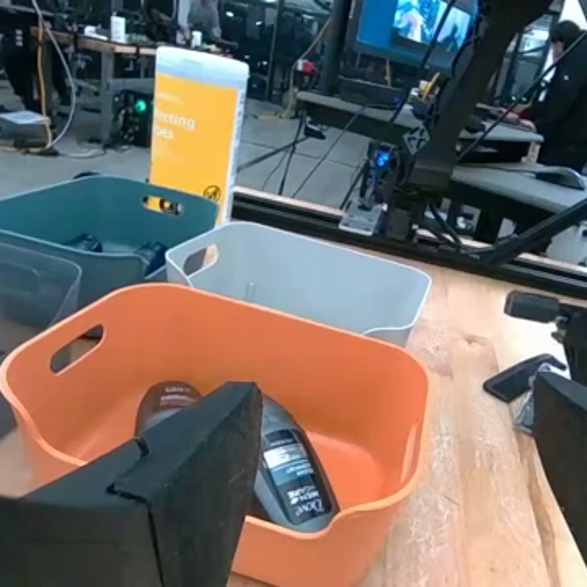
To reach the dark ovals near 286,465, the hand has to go left.
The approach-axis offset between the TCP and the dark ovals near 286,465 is 13.9 centimetres.
